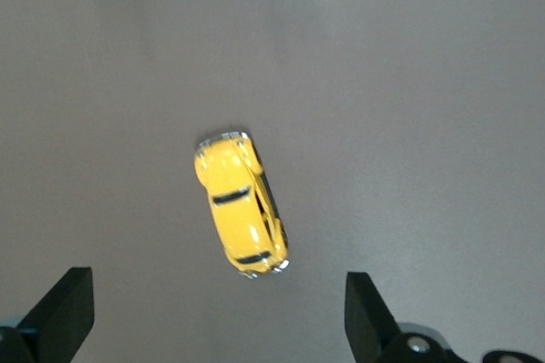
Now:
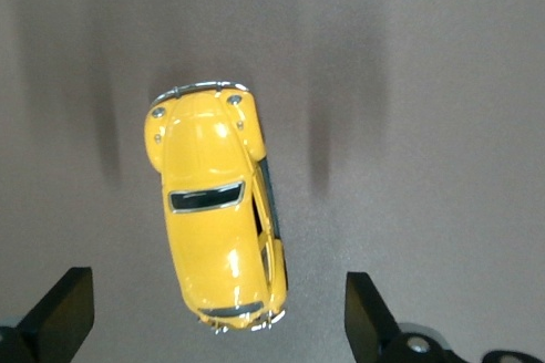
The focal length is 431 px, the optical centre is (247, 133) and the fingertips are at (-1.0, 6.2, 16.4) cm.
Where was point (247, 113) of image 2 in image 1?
[248, 149]
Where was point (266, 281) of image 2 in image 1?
[270, 240]
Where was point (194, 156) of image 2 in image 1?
[222, 176]
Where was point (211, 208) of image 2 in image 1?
[234, 202]
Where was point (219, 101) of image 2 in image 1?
[232, 144]
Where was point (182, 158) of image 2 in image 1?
[216, 178]
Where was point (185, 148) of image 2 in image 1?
[217, 172]
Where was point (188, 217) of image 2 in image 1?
[223, 208]
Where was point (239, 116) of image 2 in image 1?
[244, 151]
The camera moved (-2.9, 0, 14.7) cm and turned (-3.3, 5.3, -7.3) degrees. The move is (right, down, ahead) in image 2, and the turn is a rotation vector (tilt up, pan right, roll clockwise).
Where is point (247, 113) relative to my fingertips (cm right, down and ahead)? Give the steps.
In image 1: (248, 149)
Lens distortion: small
With the camera's turn undone = (248, 149) rotated by (3.3, -5.3, 7.3) degrees = (208, 122)
Disparity in x = 208 - 247 = -39 px
Pixels from centre = 208 - 247 = -39 px
Depth = (focal length * move right - pixels from centre * move ahead) / disparity = (431 * (-2.9) - (-39) * 14.7) / (-39) = (-1249.9 - (-573.3)) / (-39) = -676.6 / (-39) = 17.3 cm
Right of the camera = (x - centre x) * depth / focal length = (247 - 247) * 17.3 / 431 = 0.0 cm
Down from the camera = (y - centre y) * depth / focal length = (113 - 133) * 17.3 / 431 = -0.8 cm
From the fingertips = (right, down, depth) - fingertips = (0.0, -0.8, 17.3) - (-1.0, 6.2, 16.4) = (1.0, -7.0, 0.9) cm
Would closing now pinch that exact spot? no
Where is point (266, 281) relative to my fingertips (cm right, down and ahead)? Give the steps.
In image 1: (270, 240)
Lens distortion: small
With the camera's turn undone = (270, 240) rotated by (3.3, -5.3, 7.3) degrees = (218, 214)
Disparity in y = 214 - 281 = -67 px
Pixels from centre = 214 - 133 = 81 px
Depth = (focal length * move down - pixels from centre * move ahead) / disparity = (431 * 0 - 81 * 14.7) / (-67) = (0 - 1190.7) / (-67) = -1190.7 / (-67) = 17.8 cm
Right of the camera = (x - centre x) * depth / focal length = (266 - 247) * 17.8 / 431 = 0.8 cm
Down from the camera = (y - centre y) * depth / focal length = (281 - 133) * 17.8 / 431 = 6.1 cm
From the fingertips = (right, down, depth) - fingertips = (0.8, 6.1, 17.8) - (-1.0, 6.2, 16.4) = (1.8, -0.1, 1.4) cm
Would closing now pinch that exact spot? maybe
